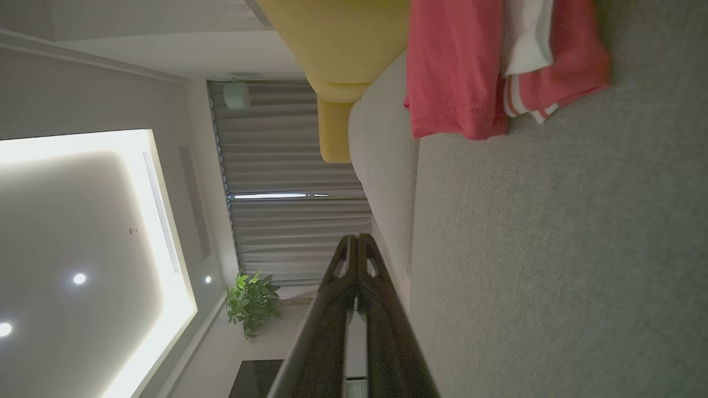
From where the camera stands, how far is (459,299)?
24.2 cm

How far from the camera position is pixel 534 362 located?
0.155m

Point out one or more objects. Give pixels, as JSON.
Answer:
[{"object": "garment", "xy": [459, 66]}]

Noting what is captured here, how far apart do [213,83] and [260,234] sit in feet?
6.804

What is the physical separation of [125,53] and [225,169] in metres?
1.873

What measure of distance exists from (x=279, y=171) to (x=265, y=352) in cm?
228.0

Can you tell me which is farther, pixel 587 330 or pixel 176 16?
pixel 176 16

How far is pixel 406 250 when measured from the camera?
2.078ft

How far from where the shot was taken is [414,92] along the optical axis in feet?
0.759

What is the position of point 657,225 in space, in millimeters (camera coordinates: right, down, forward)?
(112, 2, 95)

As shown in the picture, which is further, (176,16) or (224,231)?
(224,231)

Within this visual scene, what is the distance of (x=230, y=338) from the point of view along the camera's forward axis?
329.4cm

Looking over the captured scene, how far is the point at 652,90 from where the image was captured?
94 millimetres

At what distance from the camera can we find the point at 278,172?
3738mm

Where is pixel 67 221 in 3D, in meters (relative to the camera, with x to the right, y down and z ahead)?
(-1.958, 0.009, 1.780)

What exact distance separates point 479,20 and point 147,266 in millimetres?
3261

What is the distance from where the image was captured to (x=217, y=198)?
3.757m

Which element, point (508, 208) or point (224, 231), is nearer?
point (508, 208)
